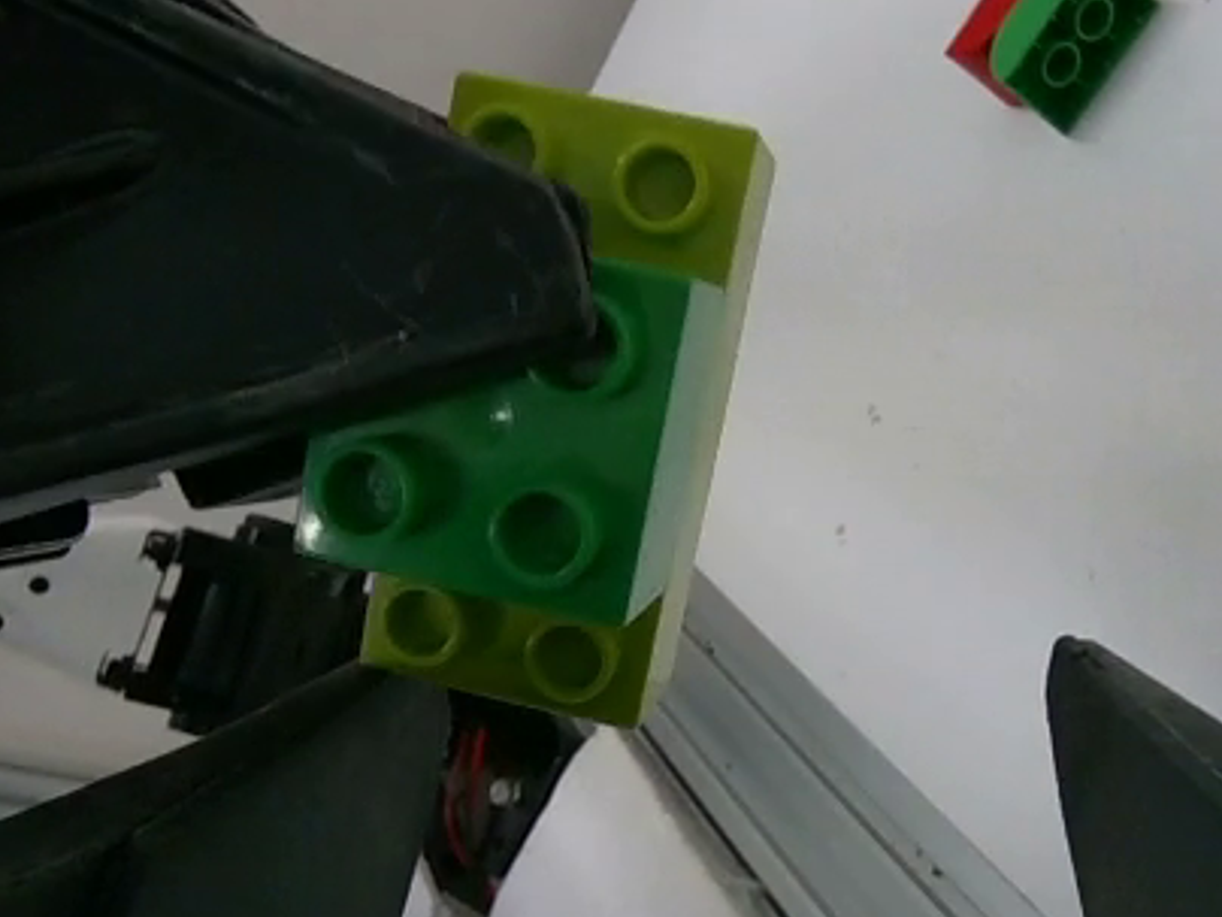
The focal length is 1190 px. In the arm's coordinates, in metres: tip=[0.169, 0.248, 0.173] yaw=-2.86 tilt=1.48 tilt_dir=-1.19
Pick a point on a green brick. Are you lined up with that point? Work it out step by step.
Green brick: at (542, 491)
Going straight down, the gripper lands at: (742, 667)
Gap right in the picture ≈ 0.030 m, after correcting for the viewing angle (in raw pixels, the point is left of the landing spot)
Gap up in the picture ≈ -0.008 m, after correcting for the viewing angle (in raw pixels, the point is above the landing spot)
Picture right, in the arm's axes = (cos(yaw), sin(yaw)) = (cos(-2.86), sin(-2.86)) = (-0.961, -0.278)
Picture up, in the arm's axes = (-sin(yaw), cos(yaw)) = (0.278, -0.961)
Move = gap right · picture right + gap up · picture up = 0.030 · (-0.961, -0.278) + (-0.008) · (0.278, -0.961) = (-0.031, -0.001) m
Target = tip + move = (0.169, 0.248) + (-0.031, -0.001) = (0.138, 0.247) m
Distance to move = √((-0.031)² + (-0.001)²) = 0.031 m
Lined up (within 0.02 m)? 0.031 ≥ 0.02, so no
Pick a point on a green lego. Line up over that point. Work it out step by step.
Green lego: at (1075, 22)
Going straight down, the gripper lands at: (742, 667)
Gap right in the picture ≈ -0.005 m, after correcting for the viewing angle (in raw pixels, the point is right of the landing spot)
Gap up in the picture ≈ 0.250 m
Picture right, in the arm's axes = (cos(yaw), sin(yaw)) = (cos(-2.86), sin(-2.86)) = (-0.961, -0.278)
Picture up, in the arm's axes = (-sin(yaw), cos(yaw)) = (0.278, -0.961)
Move = gap right · picture right + gap up · picture up = -0.005 · (-0.961, -0.278) + 0.250 · (0.278, -0.961) = (0.074, -0.239) m
Target = tip + move = (0.169, 0.248) + (0.074, -0.239) = (0.243, 0.009) m
Distance to move = √(0.074² + (-0.239)²) = 0.250 m
Already lined up (within 0.02 m)? 0.250 ≥ 0.02, so no
